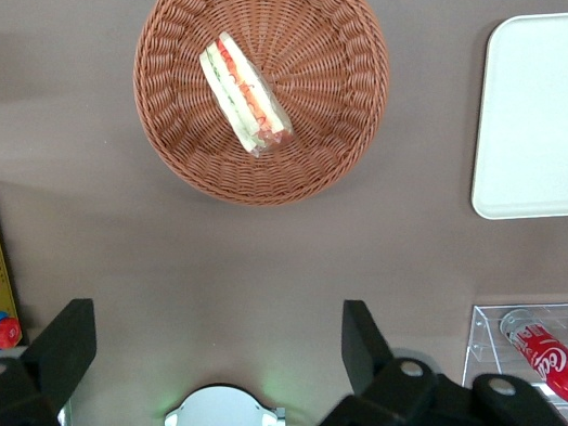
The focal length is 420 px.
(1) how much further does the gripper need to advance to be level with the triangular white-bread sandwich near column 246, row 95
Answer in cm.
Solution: 30.1
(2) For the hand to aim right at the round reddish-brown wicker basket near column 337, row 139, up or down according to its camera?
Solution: up
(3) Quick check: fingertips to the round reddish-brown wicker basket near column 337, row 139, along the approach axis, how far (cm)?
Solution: 37.4
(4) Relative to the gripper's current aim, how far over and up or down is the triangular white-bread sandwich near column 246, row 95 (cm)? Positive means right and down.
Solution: [0.7, -8.4]
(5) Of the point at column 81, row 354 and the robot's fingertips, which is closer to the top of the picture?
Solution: the robot's fingertips
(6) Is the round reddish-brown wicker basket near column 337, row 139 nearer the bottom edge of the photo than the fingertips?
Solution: no
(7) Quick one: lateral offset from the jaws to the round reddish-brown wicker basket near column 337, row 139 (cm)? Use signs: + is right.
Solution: 12.0
